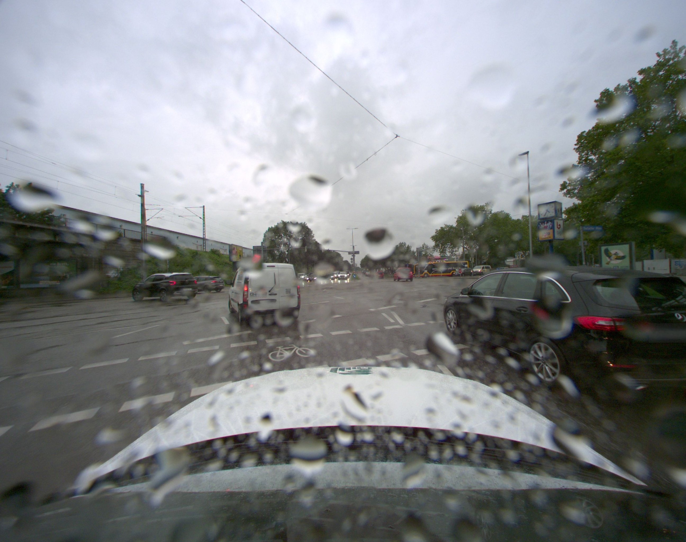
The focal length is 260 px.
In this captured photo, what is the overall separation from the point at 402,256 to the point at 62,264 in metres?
65.5

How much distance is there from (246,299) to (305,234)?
163 feet

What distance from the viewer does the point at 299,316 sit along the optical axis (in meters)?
7.41

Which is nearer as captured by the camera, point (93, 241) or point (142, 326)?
point (142, 326)

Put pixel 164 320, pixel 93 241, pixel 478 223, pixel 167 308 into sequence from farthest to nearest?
pixel 478 223 > pixel 93 241 > pixel 167 308 > pixel 164 320

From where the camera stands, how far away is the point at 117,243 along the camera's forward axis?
2950cm

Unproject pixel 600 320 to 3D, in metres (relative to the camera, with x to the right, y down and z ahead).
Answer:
(2.62, 0.52, 2.65)

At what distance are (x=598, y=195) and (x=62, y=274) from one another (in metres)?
50.6

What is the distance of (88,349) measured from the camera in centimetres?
549

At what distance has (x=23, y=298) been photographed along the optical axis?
2288 cm

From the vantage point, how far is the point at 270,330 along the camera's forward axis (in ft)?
22.6

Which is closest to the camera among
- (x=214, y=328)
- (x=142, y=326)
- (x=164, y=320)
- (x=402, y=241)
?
(x=214, y=328)

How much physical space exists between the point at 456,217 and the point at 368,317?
211 ft

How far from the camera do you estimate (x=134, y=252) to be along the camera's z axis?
31.8 metres

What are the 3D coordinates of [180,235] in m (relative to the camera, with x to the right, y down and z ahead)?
(-51.81, -10.44, 79.31)

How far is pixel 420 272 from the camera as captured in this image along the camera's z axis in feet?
182

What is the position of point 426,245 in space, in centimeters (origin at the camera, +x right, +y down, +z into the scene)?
(2003, -606, 6536)

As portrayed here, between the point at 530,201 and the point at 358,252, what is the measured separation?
31.4m

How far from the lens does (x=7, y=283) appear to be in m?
23.5

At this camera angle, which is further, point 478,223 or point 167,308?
point 478,223

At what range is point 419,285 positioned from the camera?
64.7ft

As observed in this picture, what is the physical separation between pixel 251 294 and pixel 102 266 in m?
31.7

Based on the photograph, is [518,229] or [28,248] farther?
[518,229]
